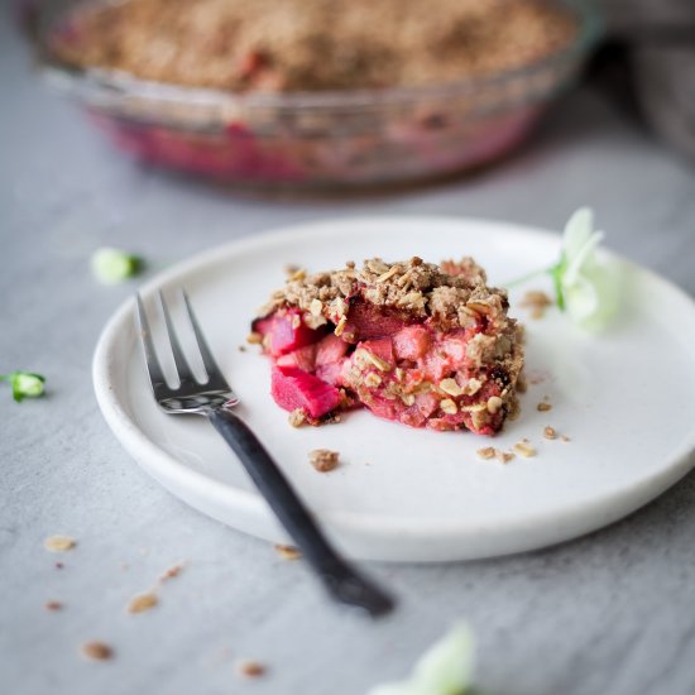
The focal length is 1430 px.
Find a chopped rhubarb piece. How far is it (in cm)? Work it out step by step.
Position in the image: (302, 392)
Opposite edges: (272, 379), (336, 406)
Span in pixels = √((336 − 272)² + (406 − 379)²) = 69 px
Physical span ≈ 2.2 cm
Distance = focal length × physical span / span in pixels = 1430 × 2.2 / 69 = 45.6 cm
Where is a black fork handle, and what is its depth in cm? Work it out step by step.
Position in the image: (298, 519)
Opposite edges: (215, 411), (374, 616)
Span in pixels = √((374 − 215)² + (616 − 411)²) = 259 px
Physical span ≈ 7.2 cm
Distance = focal length × physical span / span in pixels = 1430 × 7.2 / 259 = 39.8 cm
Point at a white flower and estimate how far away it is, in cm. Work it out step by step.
Position in the image: (584, 274)
Opposite edges: (576, 211), (593, 329)
Span in pixels = √((593 − 576)² + (329 − 211)²) = 119 px
Physical span ≈ 4.3 cm
Distance = focal length × physical span / span in pixels = 1430 × 4.3 / 119 = 51.7 cm
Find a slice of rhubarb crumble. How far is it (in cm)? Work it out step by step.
Position in the image: (393, 345)
Opposite edges: (252, 335), (522, 355)
Span in pixels = √((522 − 252)² + (355 − 335)²) = 271 px
Physical span ≈ 8.6 cm
Distance = focal length × physical span / span in pixels = 1430 × 8.6 / 271 = 45.4 cm
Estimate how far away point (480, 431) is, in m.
0.445
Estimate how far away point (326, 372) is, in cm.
46.6
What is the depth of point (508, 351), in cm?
45.4
